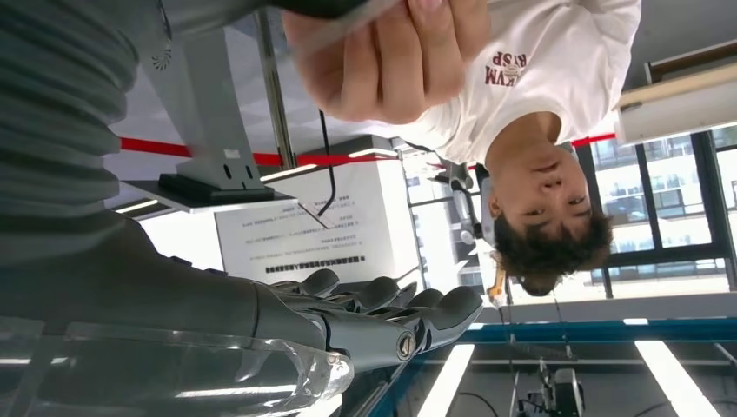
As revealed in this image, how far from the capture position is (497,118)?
0.858 metres

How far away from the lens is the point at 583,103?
85.7 centimetres

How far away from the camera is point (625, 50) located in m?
0.816

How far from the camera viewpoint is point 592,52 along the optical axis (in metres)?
0.818

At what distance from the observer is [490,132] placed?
2.856 ft
